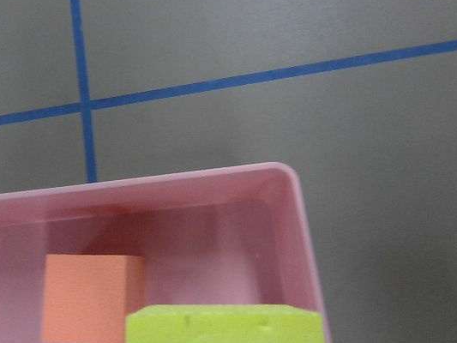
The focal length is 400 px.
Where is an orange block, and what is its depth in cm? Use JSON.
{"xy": [92, 290], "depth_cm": 28.7}
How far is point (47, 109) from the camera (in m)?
0.40
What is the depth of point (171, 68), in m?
0.39
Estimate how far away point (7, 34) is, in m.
0.42
